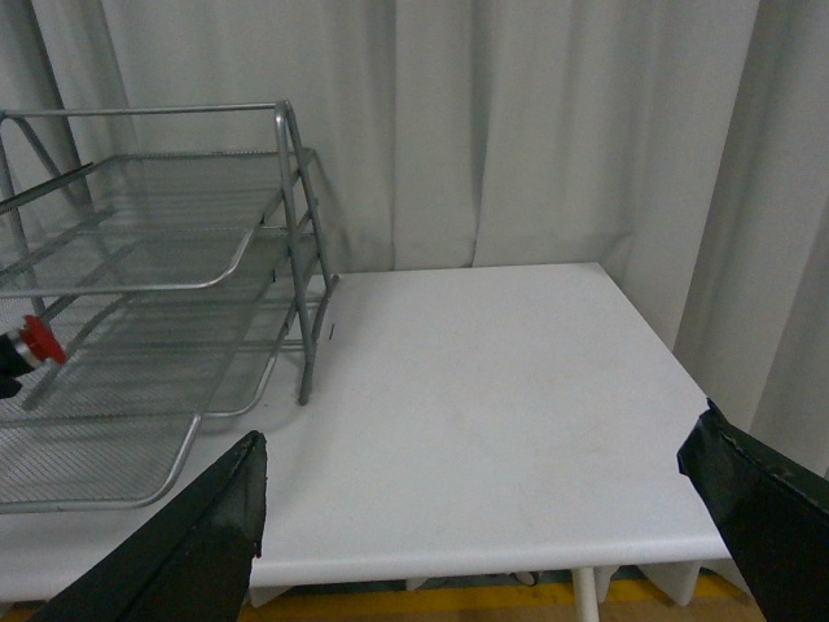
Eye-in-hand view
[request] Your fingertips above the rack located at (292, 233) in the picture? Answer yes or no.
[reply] No
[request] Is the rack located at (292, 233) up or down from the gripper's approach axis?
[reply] down
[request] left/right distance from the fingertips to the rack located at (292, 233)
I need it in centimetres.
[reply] left: 13.3
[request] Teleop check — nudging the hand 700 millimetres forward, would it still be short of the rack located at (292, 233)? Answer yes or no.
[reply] No
